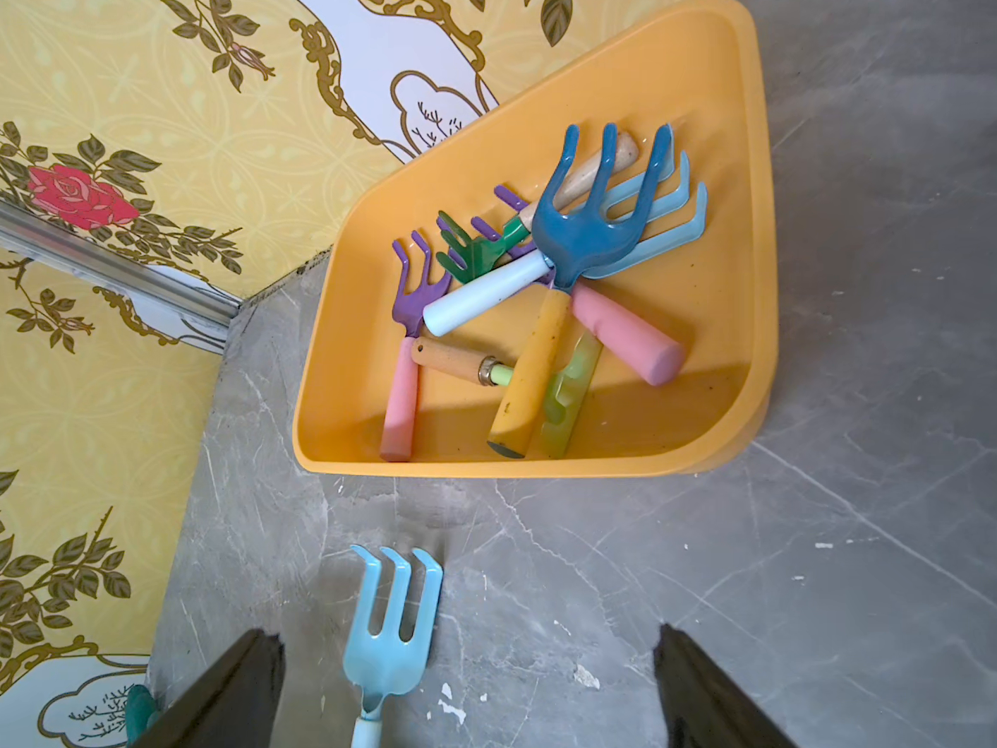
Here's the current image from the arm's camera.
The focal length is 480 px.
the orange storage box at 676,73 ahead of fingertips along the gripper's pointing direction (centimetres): 30
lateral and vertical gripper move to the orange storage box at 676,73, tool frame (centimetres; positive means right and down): 14, -12
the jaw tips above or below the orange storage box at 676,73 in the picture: below
